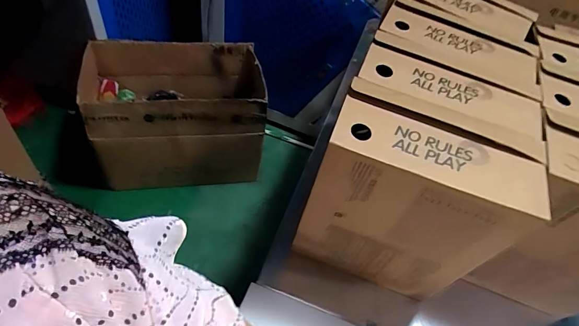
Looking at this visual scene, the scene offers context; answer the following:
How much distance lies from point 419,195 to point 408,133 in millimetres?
73

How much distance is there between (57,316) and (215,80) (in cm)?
137.8

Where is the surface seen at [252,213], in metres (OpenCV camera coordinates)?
(-0.155, 0.210, 1.517)

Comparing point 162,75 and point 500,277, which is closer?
point 500,277

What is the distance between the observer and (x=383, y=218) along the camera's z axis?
1.577 feet

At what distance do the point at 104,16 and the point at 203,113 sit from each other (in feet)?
1.752

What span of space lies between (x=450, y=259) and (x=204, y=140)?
100.1cm

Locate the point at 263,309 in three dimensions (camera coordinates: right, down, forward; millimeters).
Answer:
(-41, 234, 586)

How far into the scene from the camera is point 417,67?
0.506 metres

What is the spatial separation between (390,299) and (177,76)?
114.3 centimetres

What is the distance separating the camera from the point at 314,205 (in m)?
0.510

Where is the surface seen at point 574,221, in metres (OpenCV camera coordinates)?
(0.366, 0.075, 0.469)

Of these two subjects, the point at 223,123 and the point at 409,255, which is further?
the point at 223,123

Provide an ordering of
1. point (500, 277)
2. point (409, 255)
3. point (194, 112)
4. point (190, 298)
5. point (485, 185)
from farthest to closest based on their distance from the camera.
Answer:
point (194, 112)
point (500, 277)
point (409, 255)
point (485, 185)
point (190, 298)

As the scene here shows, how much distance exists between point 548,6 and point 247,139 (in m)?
1.306

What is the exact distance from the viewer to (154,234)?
26.0 cm

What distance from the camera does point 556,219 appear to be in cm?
47.6

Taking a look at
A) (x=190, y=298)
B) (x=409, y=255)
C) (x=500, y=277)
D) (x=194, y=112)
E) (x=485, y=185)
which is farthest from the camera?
(x=194, y=112)

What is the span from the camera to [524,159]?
16.82 inches

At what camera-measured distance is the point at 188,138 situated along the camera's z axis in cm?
130.5

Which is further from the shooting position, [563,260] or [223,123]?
[223,123]

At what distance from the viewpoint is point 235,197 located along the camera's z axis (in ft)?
5.041

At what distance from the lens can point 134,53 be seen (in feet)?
4.466
